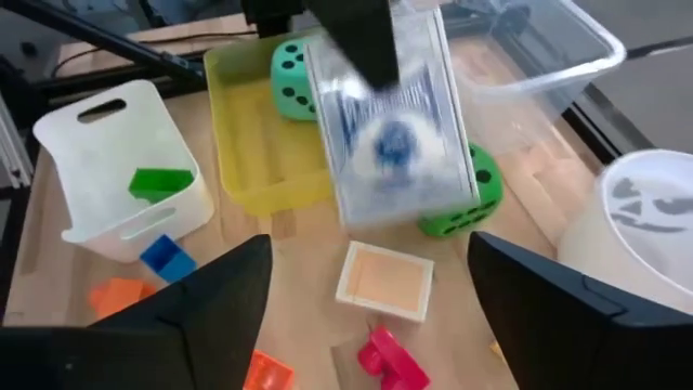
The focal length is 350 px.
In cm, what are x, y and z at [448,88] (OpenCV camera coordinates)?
(4.4, -4.4, 14.9)

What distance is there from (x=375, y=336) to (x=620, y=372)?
0.28 m

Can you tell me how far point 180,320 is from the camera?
0.195ft

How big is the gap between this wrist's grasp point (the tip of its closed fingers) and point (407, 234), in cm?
30.8

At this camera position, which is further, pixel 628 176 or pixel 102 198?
pixel 102 198

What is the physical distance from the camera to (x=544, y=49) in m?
0.47

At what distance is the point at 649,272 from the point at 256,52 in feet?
1.69

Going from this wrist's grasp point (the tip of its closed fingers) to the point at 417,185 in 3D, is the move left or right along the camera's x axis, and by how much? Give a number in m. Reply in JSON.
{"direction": "right", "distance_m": 0.022}

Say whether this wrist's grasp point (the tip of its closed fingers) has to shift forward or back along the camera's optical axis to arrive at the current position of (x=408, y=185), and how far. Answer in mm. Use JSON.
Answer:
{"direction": "forward", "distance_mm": 49}

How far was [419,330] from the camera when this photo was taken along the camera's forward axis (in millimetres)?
353

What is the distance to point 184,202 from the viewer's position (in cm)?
36.3

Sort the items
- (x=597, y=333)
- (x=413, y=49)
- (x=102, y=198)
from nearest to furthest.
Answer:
(x=597, y=333)
(x=413, y=49)
(x=102, y=198)

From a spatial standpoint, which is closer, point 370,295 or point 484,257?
point 484,257

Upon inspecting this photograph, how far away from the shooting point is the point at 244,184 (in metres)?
0.45

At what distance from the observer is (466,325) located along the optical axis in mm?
356

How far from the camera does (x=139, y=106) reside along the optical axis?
18.16 inches

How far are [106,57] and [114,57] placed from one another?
1.3 cm

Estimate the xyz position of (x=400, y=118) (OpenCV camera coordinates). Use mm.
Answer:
(24, -32, 155)

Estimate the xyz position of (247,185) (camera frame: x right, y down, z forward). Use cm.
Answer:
(-12.3, -0.9, 44.7)

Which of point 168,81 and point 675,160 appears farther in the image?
point 168,81

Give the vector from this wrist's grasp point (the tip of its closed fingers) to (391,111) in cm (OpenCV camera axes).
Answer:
(1.0, -5.4, 4.6)

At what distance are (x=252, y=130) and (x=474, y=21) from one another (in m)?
0.42

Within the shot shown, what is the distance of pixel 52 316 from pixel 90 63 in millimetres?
423

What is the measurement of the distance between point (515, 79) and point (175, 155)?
513 mm

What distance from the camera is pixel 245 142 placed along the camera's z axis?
0.49m

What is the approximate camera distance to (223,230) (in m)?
0.42

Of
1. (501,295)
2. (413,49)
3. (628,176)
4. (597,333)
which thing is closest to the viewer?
(597,333)
